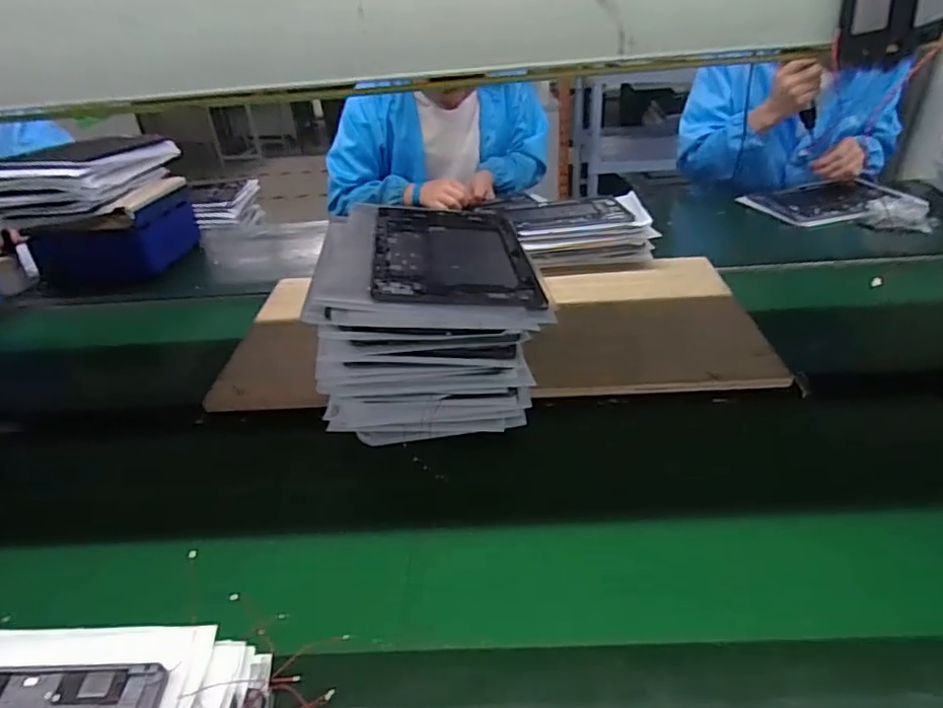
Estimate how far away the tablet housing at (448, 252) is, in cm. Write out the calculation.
Opposite edges: (369, 284), (546, 294)
True span: about 20.6 cm
Span in pixels = sqrt((546 - 369)^2 + (294 - 284)^2) = 177 px
Focal length: about 590 px
Distance = focal length * true span / span in pixels = 590 * 20.6 / 177 = 68.7 cm
